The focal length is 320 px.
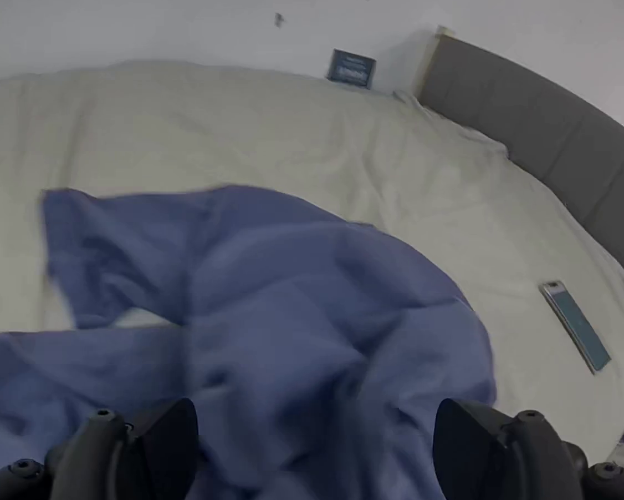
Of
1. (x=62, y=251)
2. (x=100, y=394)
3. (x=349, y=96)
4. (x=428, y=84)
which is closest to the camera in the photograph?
(x=100, y=394)

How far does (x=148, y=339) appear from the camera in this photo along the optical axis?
20.1 cm

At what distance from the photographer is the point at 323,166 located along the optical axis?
44.7 cm

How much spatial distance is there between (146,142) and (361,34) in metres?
0.94

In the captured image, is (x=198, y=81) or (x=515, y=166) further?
(x=515, y=166)

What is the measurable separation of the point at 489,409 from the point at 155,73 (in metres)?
0.83

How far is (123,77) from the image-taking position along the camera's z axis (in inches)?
22.30

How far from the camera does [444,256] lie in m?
0.37

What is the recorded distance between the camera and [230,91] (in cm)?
61.5

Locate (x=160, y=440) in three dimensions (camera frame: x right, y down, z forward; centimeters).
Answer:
(-4.1, 5.1, 6.9)

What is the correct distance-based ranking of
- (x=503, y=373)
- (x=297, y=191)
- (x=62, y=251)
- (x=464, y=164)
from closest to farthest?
(x=62, y=251)
(x=503, y=373)
(x=297, y=191)
(x=464, y=164)

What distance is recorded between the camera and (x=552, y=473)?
40mm

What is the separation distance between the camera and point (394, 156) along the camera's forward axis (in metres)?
0.56

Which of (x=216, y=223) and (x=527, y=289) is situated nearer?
(x=216, y=223)

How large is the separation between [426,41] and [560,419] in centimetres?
130.1

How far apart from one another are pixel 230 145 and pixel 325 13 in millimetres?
794

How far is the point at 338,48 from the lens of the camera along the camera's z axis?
96.8 centimetres

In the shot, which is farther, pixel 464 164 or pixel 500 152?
pixel 500 152

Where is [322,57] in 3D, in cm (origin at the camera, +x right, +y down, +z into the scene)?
(3.8, -67.3, 97.6)

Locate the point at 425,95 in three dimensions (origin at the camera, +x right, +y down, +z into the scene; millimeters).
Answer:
(425, -579, 1047)

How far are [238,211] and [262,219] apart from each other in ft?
0.09

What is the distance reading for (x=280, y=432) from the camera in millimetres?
142

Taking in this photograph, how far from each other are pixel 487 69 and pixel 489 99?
104 millimetres
